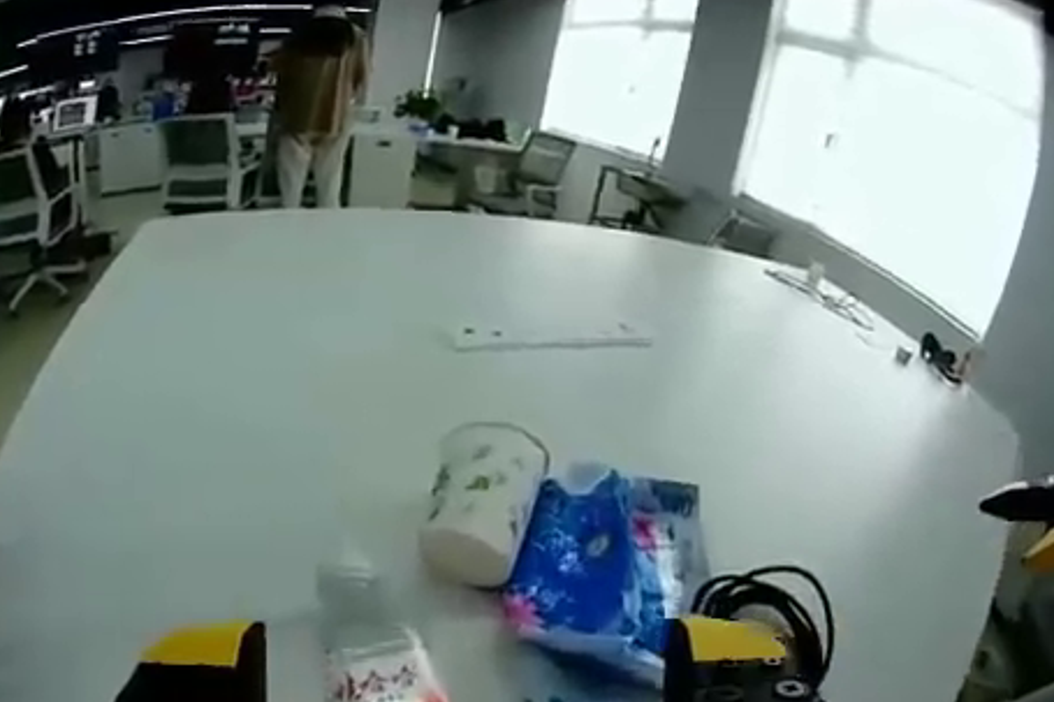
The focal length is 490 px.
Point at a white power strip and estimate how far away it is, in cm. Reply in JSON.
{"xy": [552, 337], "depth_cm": 56.2}
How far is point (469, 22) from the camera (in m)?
5.074
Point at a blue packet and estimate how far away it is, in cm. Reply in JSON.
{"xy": [610, 568], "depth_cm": 25.4}
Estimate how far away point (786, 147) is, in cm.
205.7
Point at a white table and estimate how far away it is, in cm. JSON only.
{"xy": [267, 369], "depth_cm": 41.8}
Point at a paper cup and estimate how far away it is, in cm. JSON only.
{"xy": [480, 503], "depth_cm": 25.0}
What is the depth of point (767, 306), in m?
0.924
